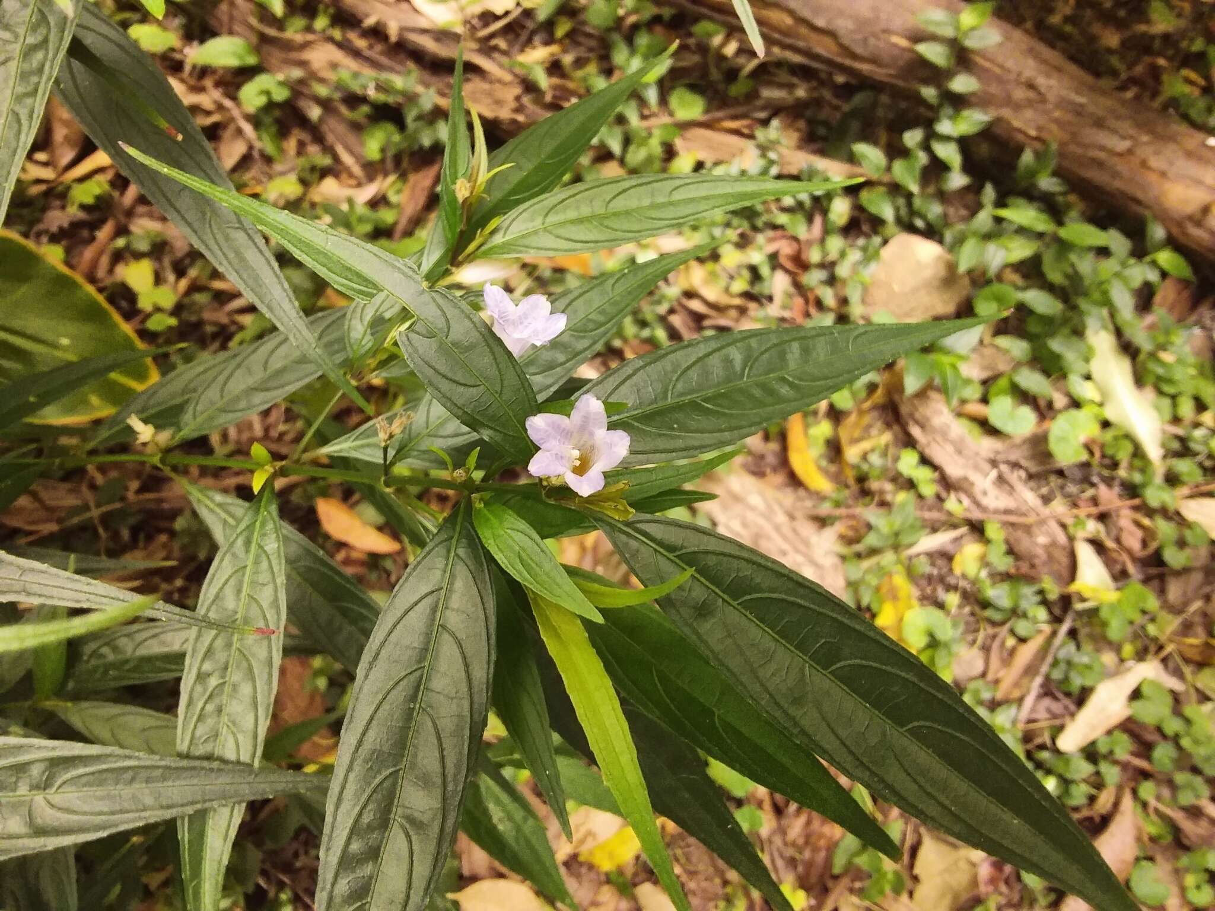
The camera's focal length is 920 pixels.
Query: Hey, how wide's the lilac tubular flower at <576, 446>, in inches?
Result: ~0.8 in
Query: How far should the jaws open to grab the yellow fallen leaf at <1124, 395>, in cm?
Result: ~2.3 cm
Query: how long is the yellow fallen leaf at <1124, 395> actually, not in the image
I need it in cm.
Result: ~8.3 cm
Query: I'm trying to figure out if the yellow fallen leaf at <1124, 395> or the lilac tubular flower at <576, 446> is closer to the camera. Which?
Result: The lilac tubular flower
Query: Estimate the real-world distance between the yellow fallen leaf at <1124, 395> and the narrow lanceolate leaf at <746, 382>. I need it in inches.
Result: ~15.1 in
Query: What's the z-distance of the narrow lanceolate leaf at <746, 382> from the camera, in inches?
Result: ~8.8 in
